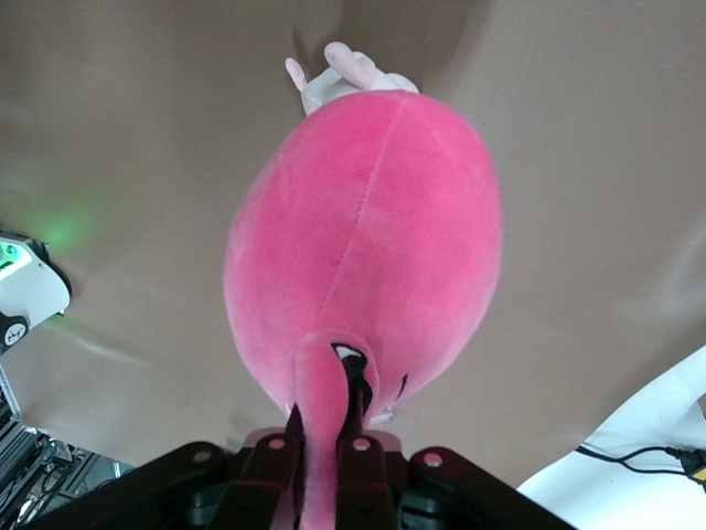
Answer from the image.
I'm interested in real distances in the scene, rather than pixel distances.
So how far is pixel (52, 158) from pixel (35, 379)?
700 mm

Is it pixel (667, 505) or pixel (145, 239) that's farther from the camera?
pixel (667, 505)

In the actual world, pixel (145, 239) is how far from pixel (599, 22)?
621 mm

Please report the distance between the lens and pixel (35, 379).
1026 mm

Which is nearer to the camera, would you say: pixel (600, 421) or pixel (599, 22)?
pixel (599, 22)

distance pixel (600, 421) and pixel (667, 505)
253 mm

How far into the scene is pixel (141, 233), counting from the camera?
640 mm

